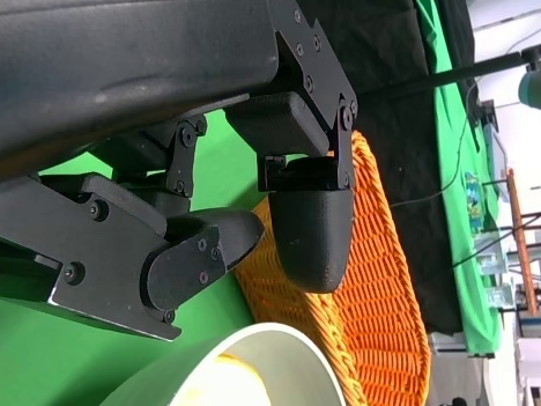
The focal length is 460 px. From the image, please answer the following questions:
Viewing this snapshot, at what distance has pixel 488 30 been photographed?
1666mm

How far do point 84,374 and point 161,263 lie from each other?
176 mm

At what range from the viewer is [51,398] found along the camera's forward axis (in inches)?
8.71

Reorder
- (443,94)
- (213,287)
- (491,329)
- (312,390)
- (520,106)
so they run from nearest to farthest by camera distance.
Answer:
1. (312,390)
2. (213,287)
3. (443,94)
4. (491,329)
5. (520,106)

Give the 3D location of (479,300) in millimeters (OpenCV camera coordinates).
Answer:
(466, 217, 993)

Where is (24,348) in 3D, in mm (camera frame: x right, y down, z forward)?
(-114, 68, 214)

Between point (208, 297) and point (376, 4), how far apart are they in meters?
0.665

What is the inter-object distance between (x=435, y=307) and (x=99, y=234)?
1064mm

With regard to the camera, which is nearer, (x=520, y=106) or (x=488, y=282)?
(x=488, y=282)

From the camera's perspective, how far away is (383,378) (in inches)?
19.21

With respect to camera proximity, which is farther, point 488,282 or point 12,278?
point 488,282

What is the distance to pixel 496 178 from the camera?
1.431m

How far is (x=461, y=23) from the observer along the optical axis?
112.9 cm

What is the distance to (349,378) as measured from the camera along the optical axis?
32.2 cm

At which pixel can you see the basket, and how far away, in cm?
[373, 311], 50.0 cm

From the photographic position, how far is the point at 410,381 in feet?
1.582

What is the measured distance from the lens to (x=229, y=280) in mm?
357

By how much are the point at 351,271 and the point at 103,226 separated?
0.428 metres
